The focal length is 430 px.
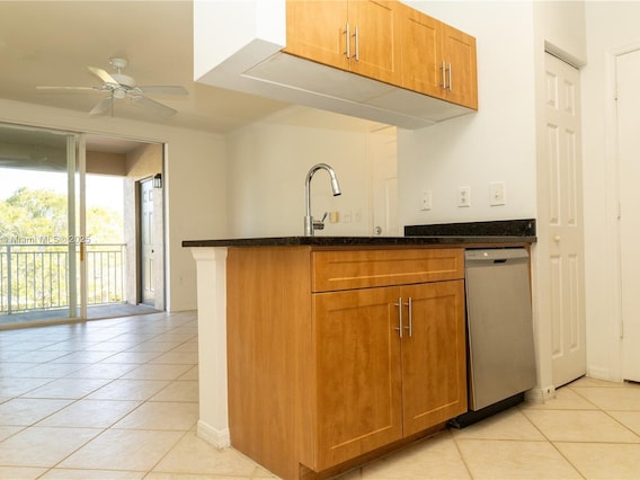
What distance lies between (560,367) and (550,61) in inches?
67.7

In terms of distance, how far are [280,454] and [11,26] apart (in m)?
3.54

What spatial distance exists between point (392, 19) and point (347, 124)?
223cm

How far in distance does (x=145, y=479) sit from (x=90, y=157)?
6.86 meters

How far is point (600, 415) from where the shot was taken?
6.84 feet

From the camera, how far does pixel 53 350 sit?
3.57 meters

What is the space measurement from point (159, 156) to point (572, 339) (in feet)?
18.2

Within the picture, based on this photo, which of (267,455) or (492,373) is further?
(492,373)

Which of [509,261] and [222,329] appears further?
[509,261]

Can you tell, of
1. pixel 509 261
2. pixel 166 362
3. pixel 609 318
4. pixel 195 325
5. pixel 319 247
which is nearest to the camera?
pixel 319 247

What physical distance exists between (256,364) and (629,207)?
2.31 metres

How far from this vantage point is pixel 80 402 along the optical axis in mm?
2313

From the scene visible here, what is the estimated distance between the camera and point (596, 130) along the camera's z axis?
8.73 ft

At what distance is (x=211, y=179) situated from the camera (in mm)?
6250

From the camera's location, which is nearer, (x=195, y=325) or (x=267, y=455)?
(x=267, y=455)

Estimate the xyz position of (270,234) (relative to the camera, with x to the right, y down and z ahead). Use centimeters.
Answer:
(-61, -6, 538)

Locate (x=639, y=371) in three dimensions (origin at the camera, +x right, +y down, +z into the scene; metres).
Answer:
(1.81, 0.74, 2.51)

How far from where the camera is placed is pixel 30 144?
486 centimetres

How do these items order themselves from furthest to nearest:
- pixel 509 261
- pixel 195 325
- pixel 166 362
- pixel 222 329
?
pixel 195 325 > pixel 166 362 > pixel 509 261 > pixel 222 329

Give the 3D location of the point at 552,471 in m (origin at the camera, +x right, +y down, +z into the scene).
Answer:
(0.83, 0.82, 1.57)

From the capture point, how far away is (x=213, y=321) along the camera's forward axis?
1.79 meters

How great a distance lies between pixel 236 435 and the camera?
175 centimetres

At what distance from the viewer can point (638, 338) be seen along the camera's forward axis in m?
2.52
